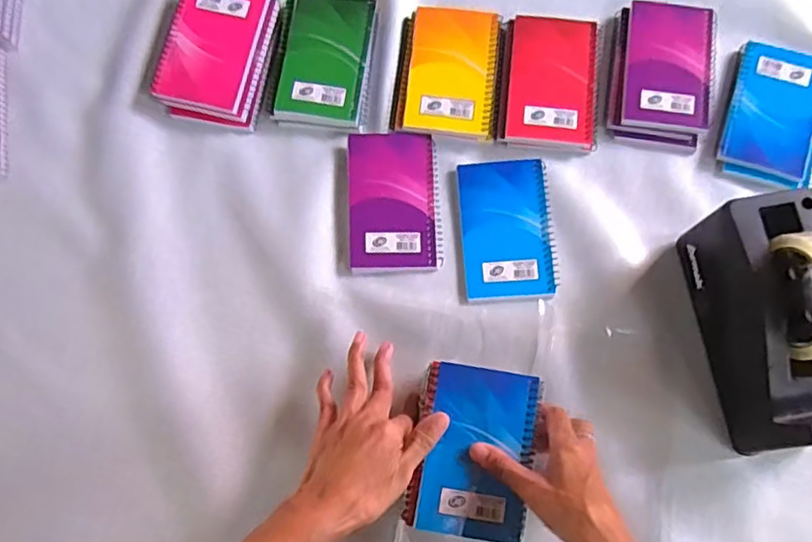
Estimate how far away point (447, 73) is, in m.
0.559
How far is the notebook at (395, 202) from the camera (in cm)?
54.5
